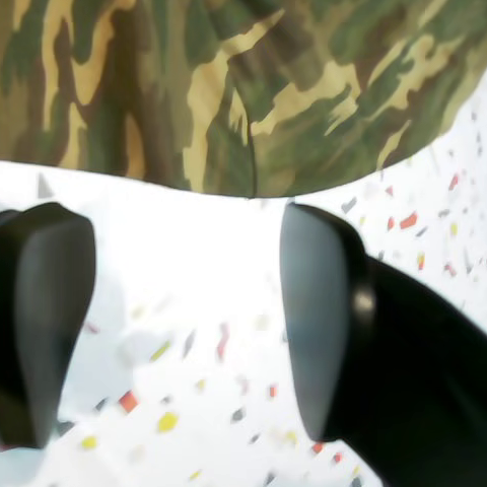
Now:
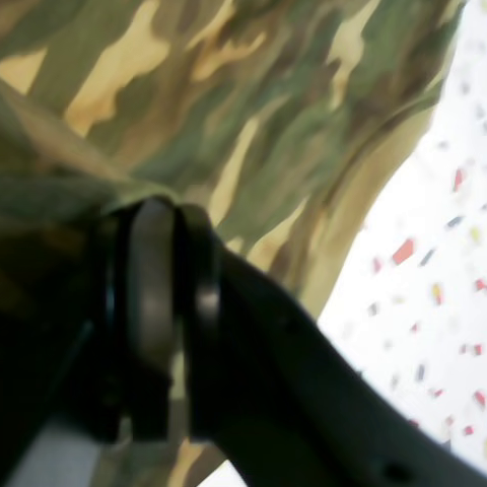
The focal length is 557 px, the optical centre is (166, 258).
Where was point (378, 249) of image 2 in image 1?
[394, 212]
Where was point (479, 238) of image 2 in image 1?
[455, 232]
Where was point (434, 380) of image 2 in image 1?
hidden
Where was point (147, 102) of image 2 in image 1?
[284, 48]
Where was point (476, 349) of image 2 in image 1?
hidden
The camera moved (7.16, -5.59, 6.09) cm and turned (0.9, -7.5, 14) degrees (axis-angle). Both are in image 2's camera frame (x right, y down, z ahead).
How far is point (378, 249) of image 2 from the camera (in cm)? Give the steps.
In image 1: (394, 212)
Lens distortion: small
Without the rotation = (394, 212) rotated by (-0.9, 7.5, -14) degrees = (465, 152)
Shift in y = 152 − 249 = -97 px
Pixels from centre = 152 − 258 = -106 px
Depth = (focal length × move down − pixels from centre × move ahead) / shift = (557 × (-5.59) − (-106) × 6.09) / (-97) = (-3113.63 − (-645.54)) / (-97) = -2468.09 / (-97) = 25.4 cm
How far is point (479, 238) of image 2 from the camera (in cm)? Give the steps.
In image 1: (455, 232)
Lens distortion: small
Without the rotation = (455, 232) rotated by (-0.9, 7.5, -14) degrees = (538, 155)
Shift in y = 155 − 238 = -83 px
Pixels from centre = 155 − 258 = -103 px
Depth = (focal length × move down − pixels from centre × move ahead) / shift = (557 × (-5.59) − (-103) × 6.09) / (-83) = (-3113.63 − (-627.27)) / (-83) = -2486.36 / (-83) = 30.0 cm
